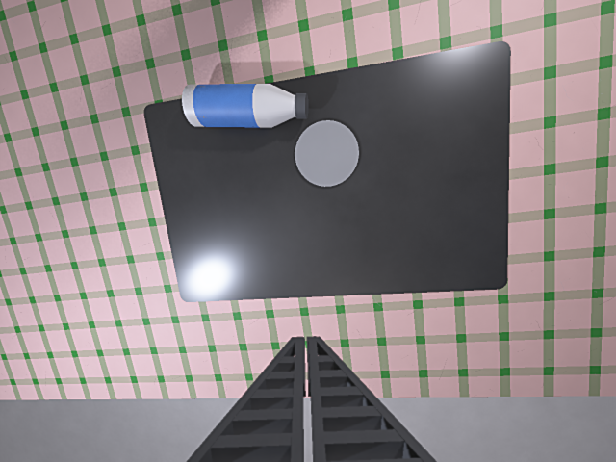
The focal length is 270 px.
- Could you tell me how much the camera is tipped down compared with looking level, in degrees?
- 76 deg.
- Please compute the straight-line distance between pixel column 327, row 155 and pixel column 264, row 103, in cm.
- 10.7 centimetres.
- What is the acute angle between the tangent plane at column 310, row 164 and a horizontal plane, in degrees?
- 0 deg.
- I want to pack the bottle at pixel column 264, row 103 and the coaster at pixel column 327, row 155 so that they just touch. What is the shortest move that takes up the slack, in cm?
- 1.5 centimetres.
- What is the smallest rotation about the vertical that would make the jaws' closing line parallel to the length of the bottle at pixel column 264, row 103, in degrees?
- 3 deg.
